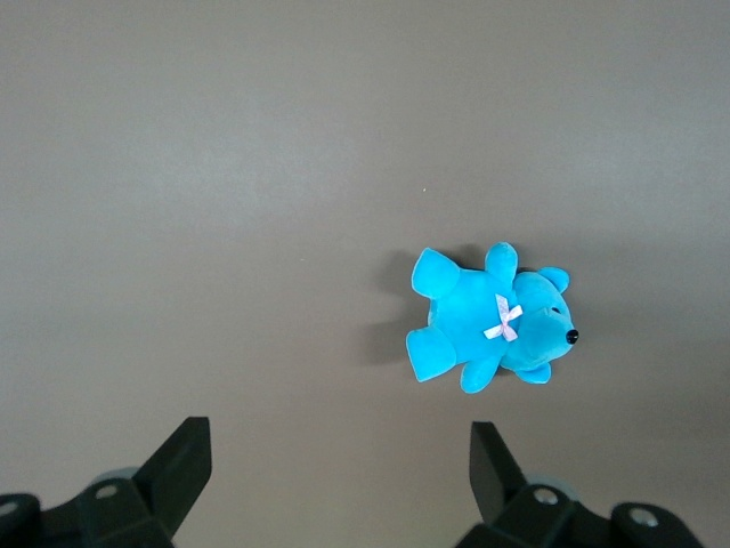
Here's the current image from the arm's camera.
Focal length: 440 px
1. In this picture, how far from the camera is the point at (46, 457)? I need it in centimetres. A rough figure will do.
61
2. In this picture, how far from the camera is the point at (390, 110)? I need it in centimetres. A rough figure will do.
52
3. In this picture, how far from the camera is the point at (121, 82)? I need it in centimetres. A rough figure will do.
52
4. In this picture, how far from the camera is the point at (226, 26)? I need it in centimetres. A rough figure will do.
51
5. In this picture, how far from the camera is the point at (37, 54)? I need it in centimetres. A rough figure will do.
52
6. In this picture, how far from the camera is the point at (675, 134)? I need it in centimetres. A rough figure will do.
51
